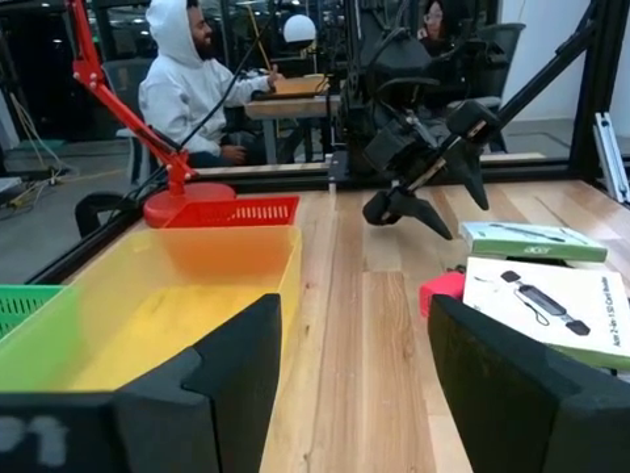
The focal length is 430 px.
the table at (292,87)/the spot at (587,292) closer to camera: the spot at (587,292)
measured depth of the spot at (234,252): 46.0 cm
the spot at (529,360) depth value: 6.9 cm
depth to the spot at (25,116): 440.7 cm
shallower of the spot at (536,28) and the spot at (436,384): the spot at (436,384)
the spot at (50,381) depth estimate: 33.0 cm
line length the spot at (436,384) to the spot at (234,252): 24.8 cm
